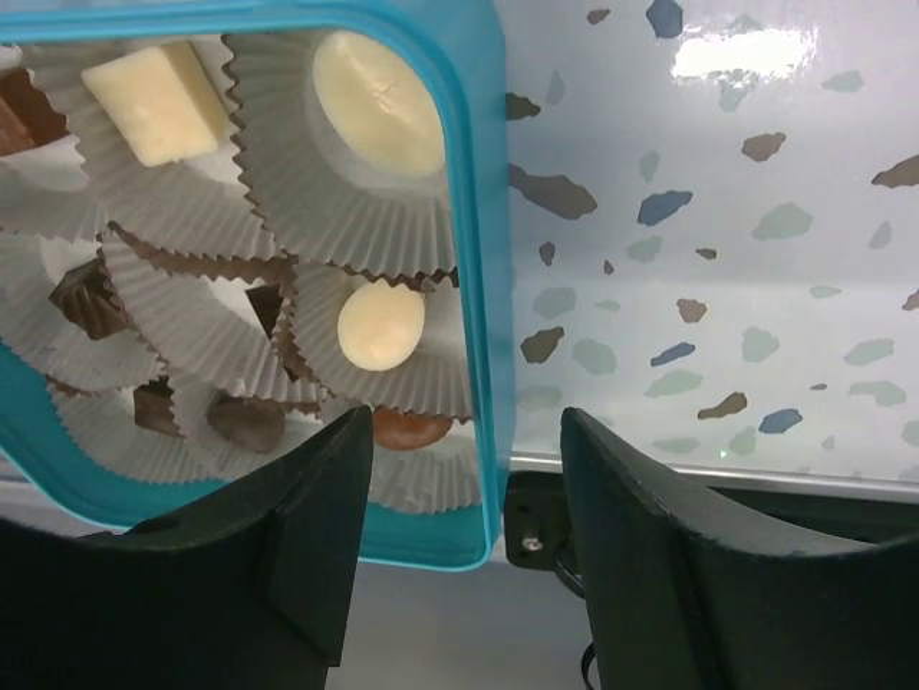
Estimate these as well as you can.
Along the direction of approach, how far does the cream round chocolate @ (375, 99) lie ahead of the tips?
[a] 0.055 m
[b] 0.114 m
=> a
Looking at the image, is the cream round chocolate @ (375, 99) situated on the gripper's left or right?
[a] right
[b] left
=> b
